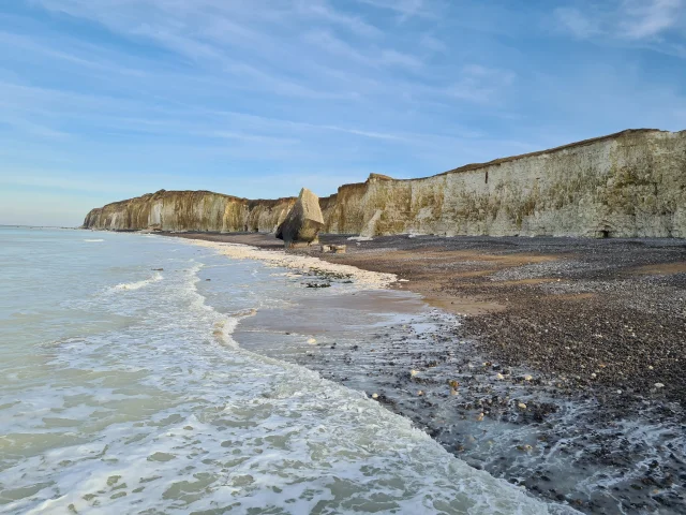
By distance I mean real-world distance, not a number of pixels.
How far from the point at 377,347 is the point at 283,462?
3468 millimetres

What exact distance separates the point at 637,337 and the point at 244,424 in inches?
234

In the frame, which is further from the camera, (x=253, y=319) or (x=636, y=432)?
(x=253, y=319)

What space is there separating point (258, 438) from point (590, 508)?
8.54 feet

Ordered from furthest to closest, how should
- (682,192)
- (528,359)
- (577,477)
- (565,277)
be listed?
1. (682,192)
2. (565,277)
3. (528,359)
4. (577,477)

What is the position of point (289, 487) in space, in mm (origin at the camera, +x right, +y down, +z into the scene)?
(-390, 1689, 3059)

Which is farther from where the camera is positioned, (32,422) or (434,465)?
(32,422)

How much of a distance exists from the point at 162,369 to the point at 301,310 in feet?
14.8

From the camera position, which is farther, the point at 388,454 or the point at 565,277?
the point at 565,277

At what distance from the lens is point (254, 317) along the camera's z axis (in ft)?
30.3

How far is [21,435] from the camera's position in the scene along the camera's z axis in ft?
12.5

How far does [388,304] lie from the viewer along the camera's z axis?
10.6 meters

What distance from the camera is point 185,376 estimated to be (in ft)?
17.7

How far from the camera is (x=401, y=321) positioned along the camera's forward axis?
28.2 feet

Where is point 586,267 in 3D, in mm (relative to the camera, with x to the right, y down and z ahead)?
(8522, 356, 14547)

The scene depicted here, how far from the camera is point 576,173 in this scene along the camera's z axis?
29219 mm

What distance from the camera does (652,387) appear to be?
4.61 meters

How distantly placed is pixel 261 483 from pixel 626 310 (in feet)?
26.2

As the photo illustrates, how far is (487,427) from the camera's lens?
12.9ft

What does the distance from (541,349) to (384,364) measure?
7.87ft

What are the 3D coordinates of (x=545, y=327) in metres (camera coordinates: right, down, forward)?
(3.56, 1.24, 7.34)

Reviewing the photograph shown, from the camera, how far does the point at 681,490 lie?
2.90m

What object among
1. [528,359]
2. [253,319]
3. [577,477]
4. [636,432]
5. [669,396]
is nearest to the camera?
[577,477]
